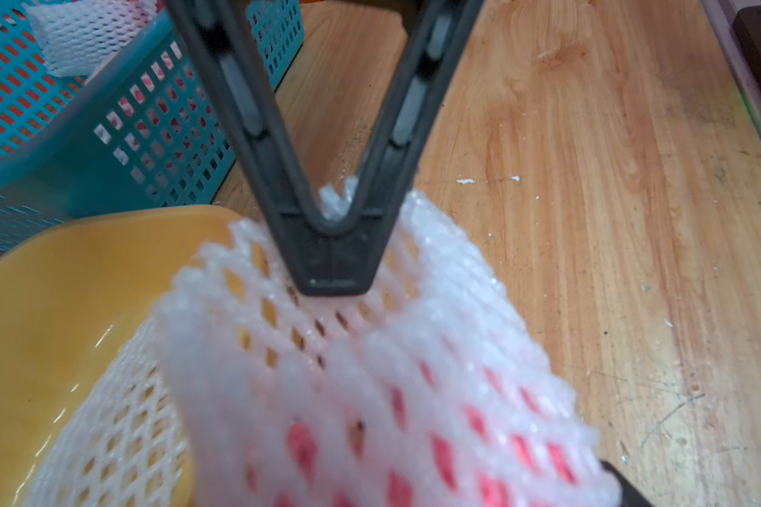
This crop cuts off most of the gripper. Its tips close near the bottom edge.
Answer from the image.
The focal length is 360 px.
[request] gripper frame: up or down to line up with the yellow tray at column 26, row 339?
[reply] In the gripper's own frame, the vertical direction toward the yellow tray at column 26, row 339 is down.
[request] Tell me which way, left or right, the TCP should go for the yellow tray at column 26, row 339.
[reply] Relative to the gripper, the yellow tray is on the left.
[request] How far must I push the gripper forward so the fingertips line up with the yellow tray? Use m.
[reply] Along the gripper's pointing direction, the yellow tray lies ahead of the fingertips by 0.091 meters.
